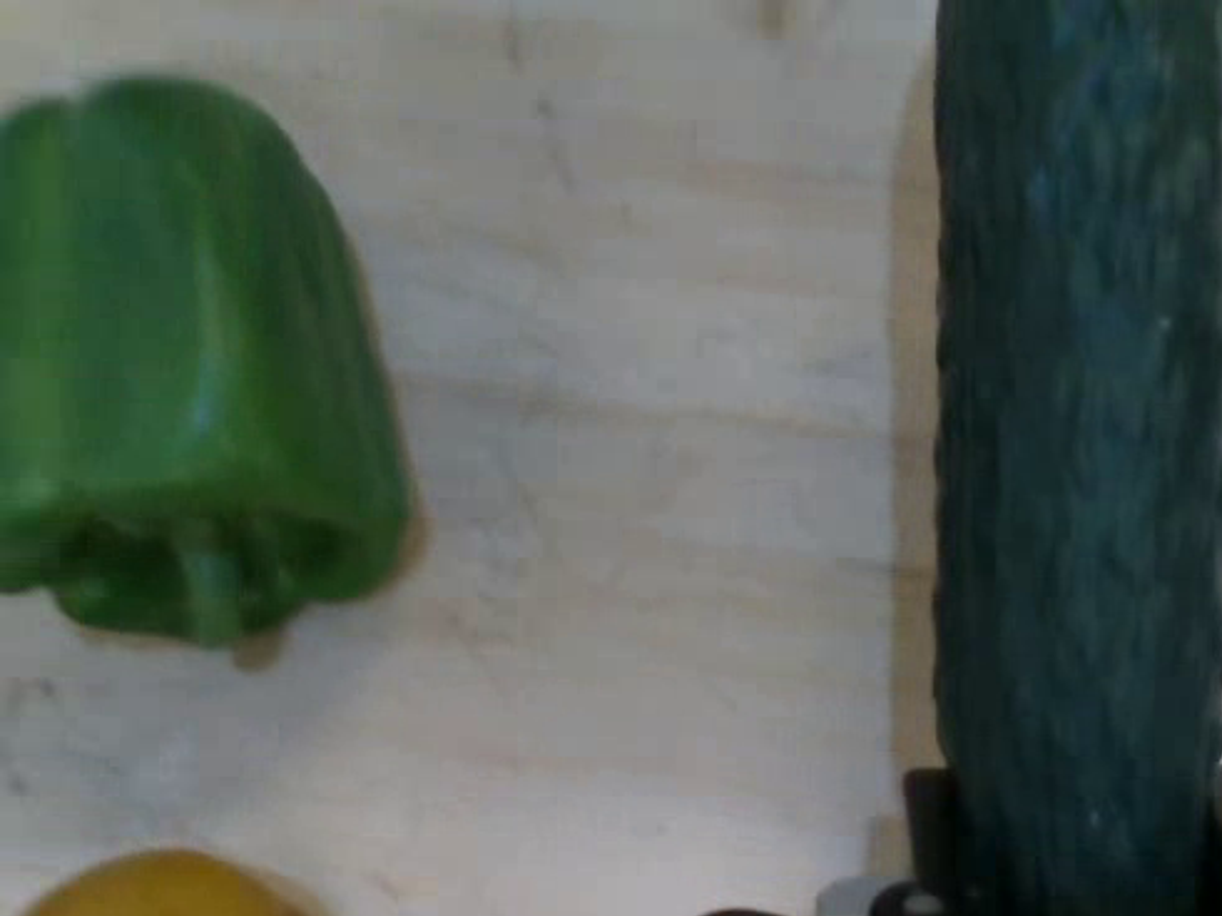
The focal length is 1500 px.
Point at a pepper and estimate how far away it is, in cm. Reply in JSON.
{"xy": [207, 484], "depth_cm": 22.1}
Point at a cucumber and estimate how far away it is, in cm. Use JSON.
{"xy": [1131, 287], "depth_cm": 14.4}
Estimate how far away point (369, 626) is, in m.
0.284
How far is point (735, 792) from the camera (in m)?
0.271
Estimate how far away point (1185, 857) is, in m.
0.156
